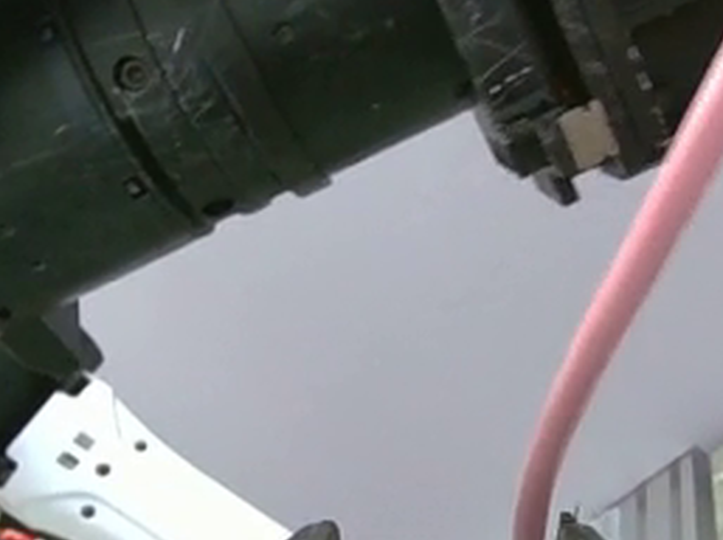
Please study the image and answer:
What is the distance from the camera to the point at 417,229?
0.694m

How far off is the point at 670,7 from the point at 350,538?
68.1 cm

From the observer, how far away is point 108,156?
0.194m

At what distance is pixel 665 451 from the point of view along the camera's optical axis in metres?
0.728

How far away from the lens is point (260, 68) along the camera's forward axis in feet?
0.628

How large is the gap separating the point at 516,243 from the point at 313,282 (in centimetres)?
13.7

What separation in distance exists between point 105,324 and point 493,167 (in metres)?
0.300

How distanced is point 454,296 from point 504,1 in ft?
1.760

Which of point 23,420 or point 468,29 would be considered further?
point 23,420

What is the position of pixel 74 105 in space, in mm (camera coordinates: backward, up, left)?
(-192, 26, 47)

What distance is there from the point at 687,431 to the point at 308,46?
59.0 centimetres

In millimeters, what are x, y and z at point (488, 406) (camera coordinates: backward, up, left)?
(-739, -92, -86)

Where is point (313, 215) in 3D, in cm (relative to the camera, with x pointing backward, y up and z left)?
(-70.7, 3.3, 2.8)

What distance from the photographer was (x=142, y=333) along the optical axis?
0.781m

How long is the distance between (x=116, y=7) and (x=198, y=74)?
0.017 meters

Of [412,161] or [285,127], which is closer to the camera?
[285,127]

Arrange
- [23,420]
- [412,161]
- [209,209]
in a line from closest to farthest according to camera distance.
[209,209] < [23,420] < [412,161]

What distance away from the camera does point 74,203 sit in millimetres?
197

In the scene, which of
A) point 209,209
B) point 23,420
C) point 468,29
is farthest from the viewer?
point 23,420

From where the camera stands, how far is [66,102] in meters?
0.192

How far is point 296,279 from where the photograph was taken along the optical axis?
731 millimetres

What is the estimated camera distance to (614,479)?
2.459 feet
